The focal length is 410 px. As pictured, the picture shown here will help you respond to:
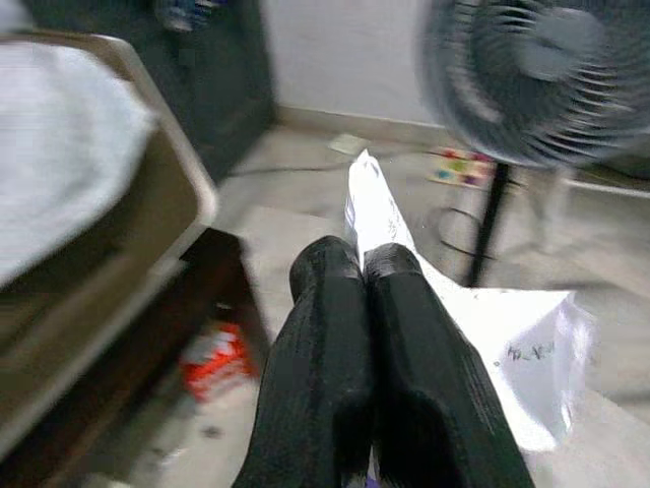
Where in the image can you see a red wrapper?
[214, 358]

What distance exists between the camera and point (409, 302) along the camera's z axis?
0.228 feet

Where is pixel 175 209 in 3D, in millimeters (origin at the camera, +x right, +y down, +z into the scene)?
(-155, -32, 426)

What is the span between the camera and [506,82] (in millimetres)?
412

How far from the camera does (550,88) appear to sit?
396 millimetres

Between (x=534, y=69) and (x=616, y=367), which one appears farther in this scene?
(x=616, y=367)

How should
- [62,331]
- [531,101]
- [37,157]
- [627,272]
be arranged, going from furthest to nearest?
1. [627,272]
2. [531,101]
3. [62,331]
4. [37,157]

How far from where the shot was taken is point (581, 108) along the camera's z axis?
394 millimetres

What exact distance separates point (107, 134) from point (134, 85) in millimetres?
87

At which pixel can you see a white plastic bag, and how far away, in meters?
(507,346), 0.117 meters

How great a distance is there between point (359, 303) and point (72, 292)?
1.125ft

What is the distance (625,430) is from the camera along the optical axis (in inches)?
29.51

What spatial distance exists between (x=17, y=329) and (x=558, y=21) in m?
0.51

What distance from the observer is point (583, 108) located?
0.39 meters

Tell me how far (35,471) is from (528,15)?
1.958ft

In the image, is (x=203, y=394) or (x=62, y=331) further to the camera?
(x=203, y=394)

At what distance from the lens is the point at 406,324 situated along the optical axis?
0.215 feet

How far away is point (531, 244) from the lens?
1.05 m

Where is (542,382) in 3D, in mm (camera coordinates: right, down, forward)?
(62, 40, 117)
